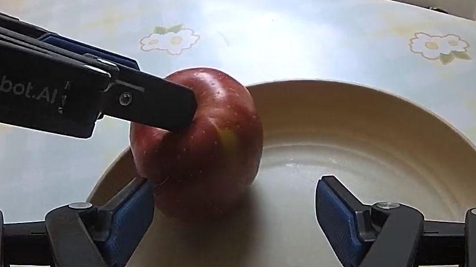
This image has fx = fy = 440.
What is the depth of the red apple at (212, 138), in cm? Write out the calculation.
Physical size ≈ 5.3 cm
Opposite edges: (135, 164), (261, 123)
Size in pixels = √((261 − 135)² + (164 − 123)²) = 133 px
Distance = focal length × physical size / size in pixels = 440 × 5.3 / 133 = 17.5 cm
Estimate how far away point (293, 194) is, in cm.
20.8
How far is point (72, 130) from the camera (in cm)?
11.2
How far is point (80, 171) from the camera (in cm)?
24.2
